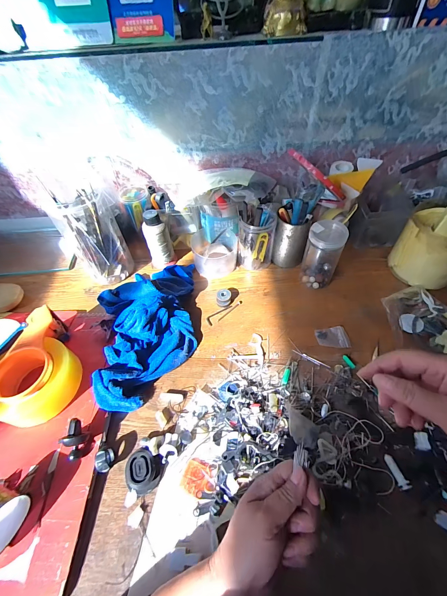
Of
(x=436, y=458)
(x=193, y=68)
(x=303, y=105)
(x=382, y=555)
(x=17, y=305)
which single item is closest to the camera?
(x=382, y=555)

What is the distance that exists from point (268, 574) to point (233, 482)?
0.12 meters

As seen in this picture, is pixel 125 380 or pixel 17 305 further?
pixel 17 305

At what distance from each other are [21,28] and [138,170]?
0.28 meters

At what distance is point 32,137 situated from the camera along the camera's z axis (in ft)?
1.72

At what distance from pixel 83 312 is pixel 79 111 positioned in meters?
0.38

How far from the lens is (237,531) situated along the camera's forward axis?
0.741 ft

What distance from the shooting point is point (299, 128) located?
0.53 meters

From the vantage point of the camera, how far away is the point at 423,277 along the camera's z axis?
0.50m

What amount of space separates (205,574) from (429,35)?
77.7cm

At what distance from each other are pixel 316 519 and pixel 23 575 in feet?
1.07

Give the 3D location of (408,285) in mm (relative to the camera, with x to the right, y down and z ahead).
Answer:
(368, -24, 526)

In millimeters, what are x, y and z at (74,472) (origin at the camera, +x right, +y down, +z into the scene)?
(-192, 225, 340)

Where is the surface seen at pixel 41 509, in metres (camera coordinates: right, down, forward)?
(-0.223, 0.260, 0.323)

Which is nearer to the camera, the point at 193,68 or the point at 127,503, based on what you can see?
the point at 127,503

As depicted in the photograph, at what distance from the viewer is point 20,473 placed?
35.0 cm

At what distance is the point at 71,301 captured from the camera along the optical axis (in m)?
0.54

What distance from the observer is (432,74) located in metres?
0.47

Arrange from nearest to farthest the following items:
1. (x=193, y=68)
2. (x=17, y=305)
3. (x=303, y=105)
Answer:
(x=193, y=68) → (x=303, y=105) → (x=17, y=305)

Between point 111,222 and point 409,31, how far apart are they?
1.937 feet

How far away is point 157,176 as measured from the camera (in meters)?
0.59

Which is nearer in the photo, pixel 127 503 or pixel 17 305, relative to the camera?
pixel 127 503

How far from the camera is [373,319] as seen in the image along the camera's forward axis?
0.48 metres
